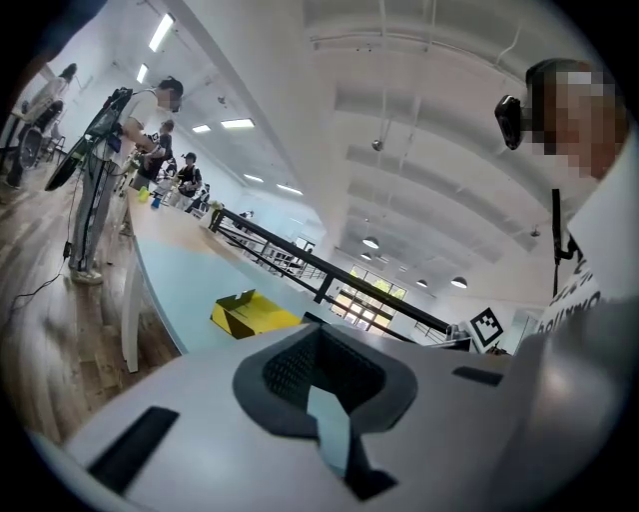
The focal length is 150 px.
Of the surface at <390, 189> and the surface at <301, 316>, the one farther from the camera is the surface at <390, 189>.
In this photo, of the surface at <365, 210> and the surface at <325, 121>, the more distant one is the surface at <365, 210>.
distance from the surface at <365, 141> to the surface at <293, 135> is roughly 5.8 feet
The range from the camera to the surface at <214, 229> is 4.7 feet.
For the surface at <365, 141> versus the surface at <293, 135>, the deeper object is the surface at <365, 141>.
